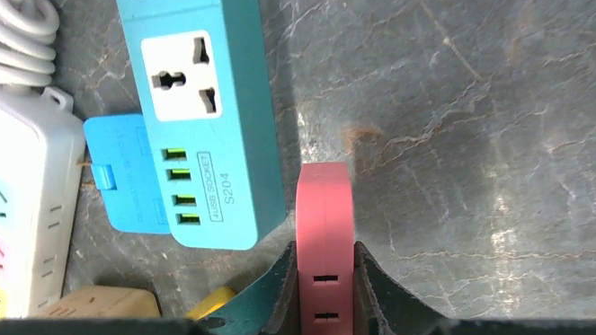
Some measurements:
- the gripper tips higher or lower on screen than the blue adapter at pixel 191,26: lower
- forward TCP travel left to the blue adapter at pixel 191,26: 6.9 centimetres
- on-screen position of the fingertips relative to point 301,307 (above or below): above
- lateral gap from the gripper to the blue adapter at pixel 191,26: left: 5.3 centimetres
